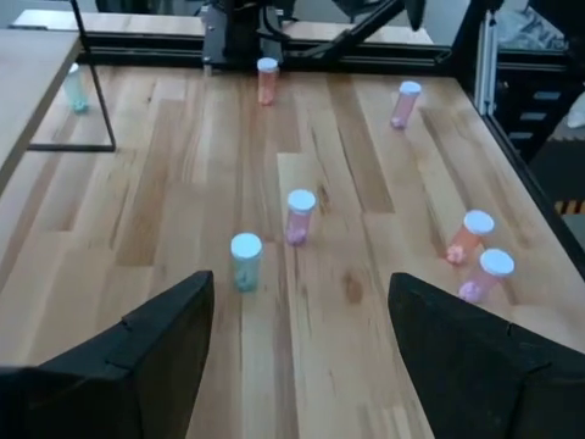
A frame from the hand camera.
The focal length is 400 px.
1. The spot at pixel <546, 331> — depth, in centimeters?
38.1 cm.
2. From this vantage point, how far off is the spot at pixel <394, 203>, in centimeters?
46.8 cm.
3. How far is the spot at pixel <479, 198> from me, looking through this camera, in centimeters?
48.7 cm.
4. I'm trying to tell which is farther from the camera, the spot at pixel <111, 190> or the spot at pixel <547, 96>.
The spot at pixel <547, 96>.
5. how far is the spot at pixel <193, 381> from the spot at pixel <111, 190> in real life
Give it in centimeters.
39.9 cm.
6. What's the z-distance of the spot at pixel <445, 133> from the camera, in centimeters?
56.5 cm.
7. How far does the camera sit from the spot at pixel <193, 381>, in centimeters?
8.6 cm.
8. Estimate the real-world distance between the spot at pixel <546, 331> and the spot at pixel <479, 198>. Give it in centimeters.
16.9 cm.
